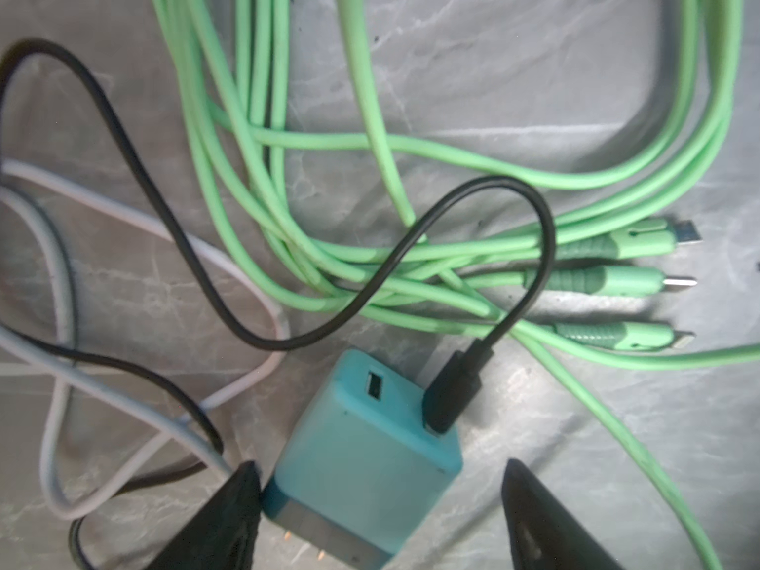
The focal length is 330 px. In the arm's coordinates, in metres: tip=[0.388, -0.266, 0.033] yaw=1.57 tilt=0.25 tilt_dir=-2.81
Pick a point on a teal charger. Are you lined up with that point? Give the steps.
Teal charger: at (363, 472)
Going straight down, the gripper lands at: (380, 481)
Error right in the image ≈ -0.003 m
Error up in the image ≈ 0.010 m
Image right, in the arm's axes = (cos(yaw), sin(yaw)) = (cos(1.57), sin(1.57)) = (0.001, 1.000)
Image up, in the arm's axes = (-sin(yaw), cos(yaw)) = (-1.000, 0.001)
Move = error right × image right + error up × image up = -0.003 × (0.001, 1.000) + 0.010 × (-1.000, 0.001) = (-0.010, -0.003) m
Goal = tip + move = (0.388, -0.266) + (-0.010, -0.003) = (0.378, -0.269) m
Length of the move = √((-0.010)² + (-0.003)²) = 0.010 m
Lined up (within 0.02 m)? 0.010 < 0.02, so yes
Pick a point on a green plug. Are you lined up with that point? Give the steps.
Green plug: at (624, 336)
Going straight down, the gripper lands at: (380, 481)
Error right in the image ≈ 0.067 m
Error up in the image ≈ 0.038 m
Image right, in the arm's axes = (cos(yaw), sin(yaw)) = (cos(1.57), sin(1.57)) = (0.001, 1.000)
Image up, in the arm's axes = (-sin(yaw), cos(yaw)) = (-1.000, 0.001)
Move = error right × image right + error up × image up = 0.067 × (0.001, 1.000) + 0.038 × (-1.000, 0.001) = (-0.038, 0.067) m
Goal = tip + move = (0.388, -0.266) + (-0.038, 0.067) = (0.350, -0.199) m
Length of the move = √((-0.038)² + 0.067²) = 0.077 m
Lined up (within 0.02 m)? 0.077 ≥ 0.02, so no
